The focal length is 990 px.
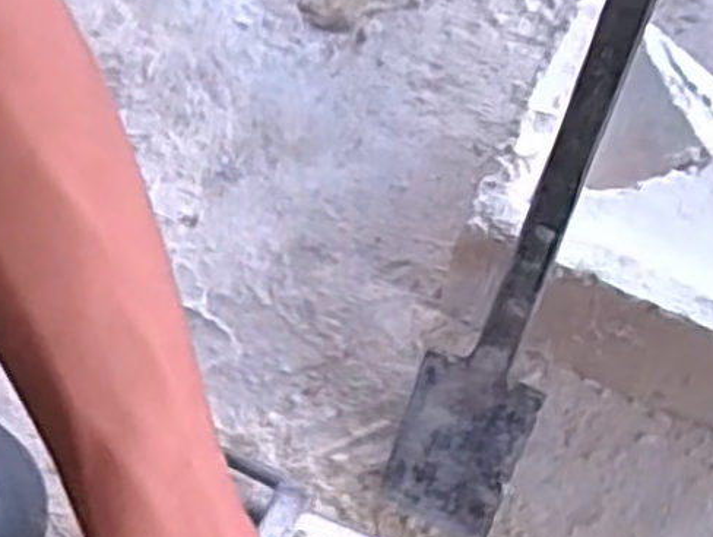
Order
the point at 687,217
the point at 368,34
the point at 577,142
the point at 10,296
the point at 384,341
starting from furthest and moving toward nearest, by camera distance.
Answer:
the point at 368,34
the point at 384,341
the point at 687,217
the point at 577,142
the point at 10,296

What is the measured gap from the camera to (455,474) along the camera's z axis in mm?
500

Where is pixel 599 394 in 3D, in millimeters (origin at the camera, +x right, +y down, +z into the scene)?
(137, 70, 542)

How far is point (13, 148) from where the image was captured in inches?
11.86

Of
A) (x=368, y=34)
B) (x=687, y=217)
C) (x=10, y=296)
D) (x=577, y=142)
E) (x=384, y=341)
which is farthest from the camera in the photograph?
(x=368, y=34)

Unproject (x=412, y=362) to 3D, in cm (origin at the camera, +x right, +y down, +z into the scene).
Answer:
(3.2, 5.3, 55.3)

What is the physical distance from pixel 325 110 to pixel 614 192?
0.205 meters

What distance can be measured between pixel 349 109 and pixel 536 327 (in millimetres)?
192

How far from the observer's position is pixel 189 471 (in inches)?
12.38

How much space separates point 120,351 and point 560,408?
298 millimetres

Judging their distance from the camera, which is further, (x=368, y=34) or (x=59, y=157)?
(x=368, y=34)

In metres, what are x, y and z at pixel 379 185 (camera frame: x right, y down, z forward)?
(0.014, -0.050, 0.598)

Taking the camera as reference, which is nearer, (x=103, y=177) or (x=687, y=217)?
(x=103, y=177)

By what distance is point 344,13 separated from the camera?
2.154 ft

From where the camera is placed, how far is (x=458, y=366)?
0.484 meters

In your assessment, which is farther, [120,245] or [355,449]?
[355,449]

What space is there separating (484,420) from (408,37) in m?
0.281

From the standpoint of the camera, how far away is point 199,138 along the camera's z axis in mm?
612

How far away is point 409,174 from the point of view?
23.66 inches

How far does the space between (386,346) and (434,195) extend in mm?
100

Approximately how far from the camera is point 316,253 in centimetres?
57.8

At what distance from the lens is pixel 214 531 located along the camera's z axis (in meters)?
0.316

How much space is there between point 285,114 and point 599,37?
243 millimetres
